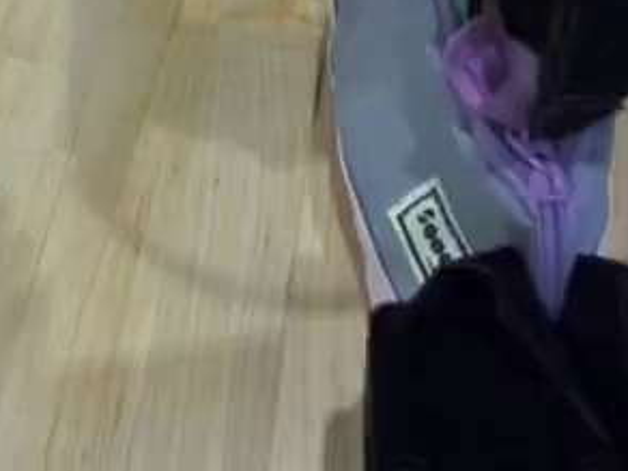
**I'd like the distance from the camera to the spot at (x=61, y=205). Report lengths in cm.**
29.6 centimeters

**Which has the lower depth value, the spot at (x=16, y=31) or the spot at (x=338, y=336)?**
the spot at (x=338, y=336)

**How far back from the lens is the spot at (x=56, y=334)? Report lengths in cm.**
27.4 centimeters

